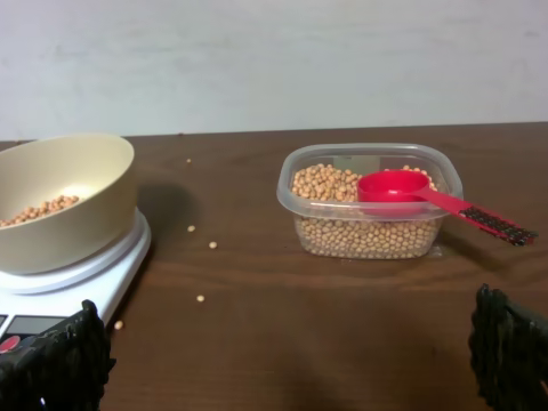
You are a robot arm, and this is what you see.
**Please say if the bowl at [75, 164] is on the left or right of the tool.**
left

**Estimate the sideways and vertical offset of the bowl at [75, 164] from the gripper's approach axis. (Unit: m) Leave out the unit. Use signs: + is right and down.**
(-0.221, 0.056)

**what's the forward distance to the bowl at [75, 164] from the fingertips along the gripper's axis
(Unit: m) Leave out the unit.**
0.305

